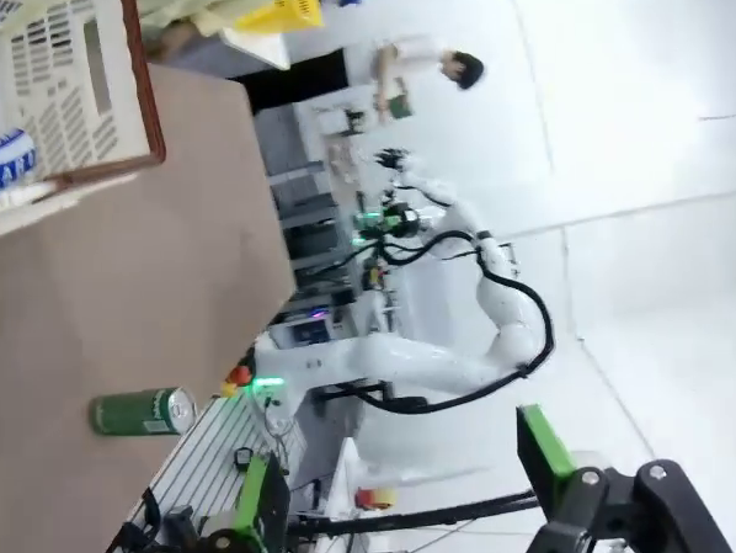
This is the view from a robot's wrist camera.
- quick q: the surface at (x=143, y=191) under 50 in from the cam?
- yes
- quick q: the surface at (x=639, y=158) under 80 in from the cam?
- no
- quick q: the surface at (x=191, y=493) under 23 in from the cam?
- no
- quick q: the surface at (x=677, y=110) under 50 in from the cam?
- no
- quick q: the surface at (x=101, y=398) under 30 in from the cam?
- yes
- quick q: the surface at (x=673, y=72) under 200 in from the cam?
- yes
